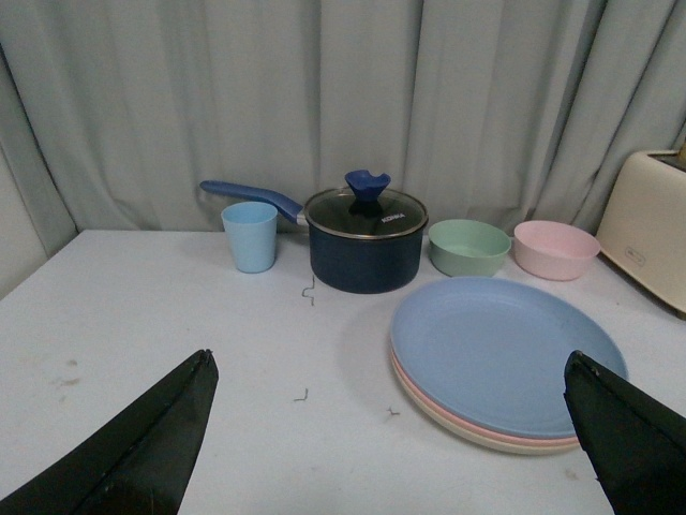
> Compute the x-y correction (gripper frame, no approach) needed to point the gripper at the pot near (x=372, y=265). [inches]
right by 1.1 inches / down by 8.1 inches
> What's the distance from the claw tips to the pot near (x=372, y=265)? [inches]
approximately 17.5 inches
